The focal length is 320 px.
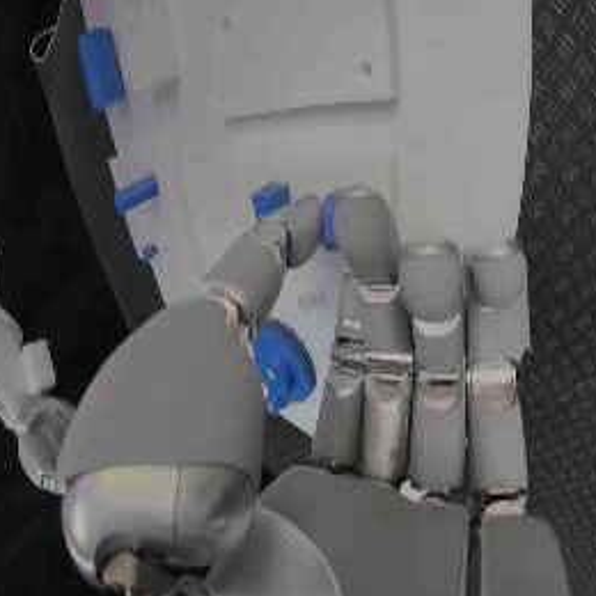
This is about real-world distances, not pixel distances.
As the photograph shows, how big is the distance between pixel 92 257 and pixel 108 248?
7.70 inches

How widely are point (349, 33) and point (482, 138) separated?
60 mm

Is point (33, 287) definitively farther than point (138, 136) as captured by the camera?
Yes

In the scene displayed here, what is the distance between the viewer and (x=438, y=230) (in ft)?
0.40

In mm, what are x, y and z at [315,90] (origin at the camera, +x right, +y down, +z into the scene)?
(7, -72, 123)

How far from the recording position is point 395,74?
10.2 cm

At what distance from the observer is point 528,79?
0.08 metres

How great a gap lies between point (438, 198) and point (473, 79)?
40 millimetres

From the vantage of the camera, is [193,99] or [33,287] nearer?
[193,99]

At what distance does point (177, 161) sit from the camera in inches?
8.84

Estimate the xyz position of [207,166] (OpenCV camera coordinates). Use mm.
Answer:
(-63, -73, 203)

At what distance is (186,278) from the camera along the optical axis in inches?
11.38

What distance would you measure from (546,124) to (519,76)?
18 millimetres

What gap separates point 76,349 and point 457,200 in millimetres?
868

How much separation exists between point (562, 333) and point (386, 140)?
10.2 cm

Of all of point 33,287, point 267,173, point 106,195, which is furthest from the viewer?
point 33,287

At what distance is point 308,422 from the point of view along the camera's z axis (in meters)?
0.27

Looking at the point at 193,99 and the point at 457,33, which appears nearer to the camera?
the point at 457,33

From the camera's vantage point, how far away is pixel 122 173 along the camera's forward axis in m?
0.29

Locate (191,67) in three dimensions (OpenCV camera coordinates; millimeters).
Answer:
(-69, -118, 172)

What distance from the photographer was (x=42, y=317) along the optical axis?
59.4 centimetres

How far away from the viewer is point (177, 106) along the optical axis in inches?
7.79

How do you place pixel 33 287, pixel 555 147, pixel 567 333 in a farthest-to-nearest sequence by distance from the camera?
pixel 33 287, pixel 567 333, pixel 555 147
